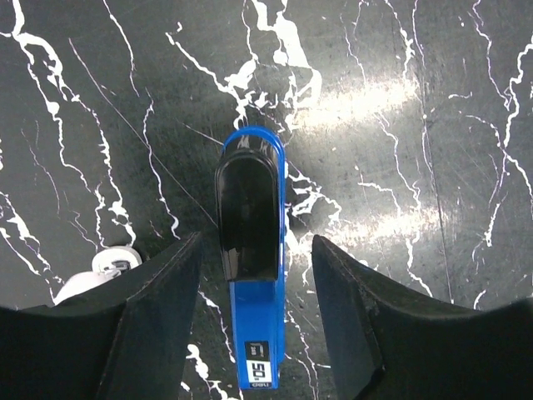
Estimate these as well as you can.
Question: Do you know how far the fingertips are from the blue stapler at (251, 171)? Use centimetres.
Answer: 3.5 centimetres

